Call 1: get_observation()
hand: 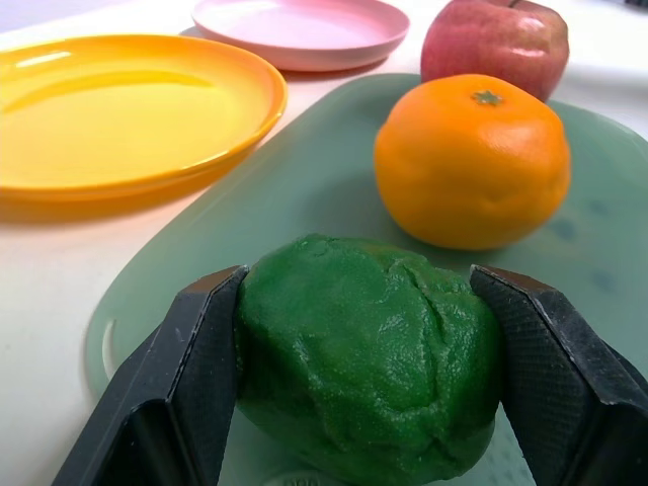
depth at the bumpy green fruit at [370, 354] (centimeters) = 7.3
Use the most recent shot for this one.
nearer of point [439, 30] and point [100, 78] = point [439, 30]
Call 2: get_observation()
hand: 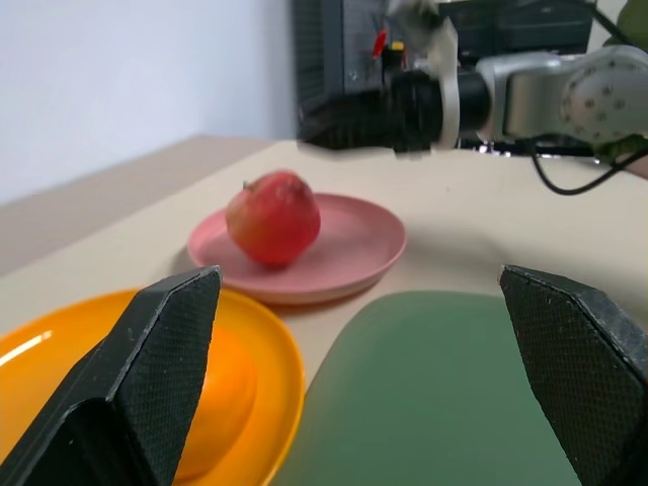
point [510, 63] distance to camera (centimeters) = 27.9
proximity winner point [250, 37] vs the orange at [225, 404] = orange at [225, 404]
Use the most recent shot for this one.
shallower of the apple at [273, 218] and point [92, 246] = apple at [273, 218]
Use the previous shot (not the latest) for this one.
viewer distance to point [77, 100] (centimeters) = 25.0
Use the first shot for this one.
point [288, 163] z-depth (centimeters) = 21.0
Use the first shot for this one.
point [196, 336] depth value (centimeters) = 6.7
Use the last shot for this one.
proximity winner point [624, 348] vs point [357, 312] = point [624, 348]
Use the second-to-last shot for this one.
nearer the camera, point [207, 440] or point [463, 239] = point [207, 440]
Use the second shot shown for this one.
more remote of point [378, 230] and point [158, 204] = point [158, 204]
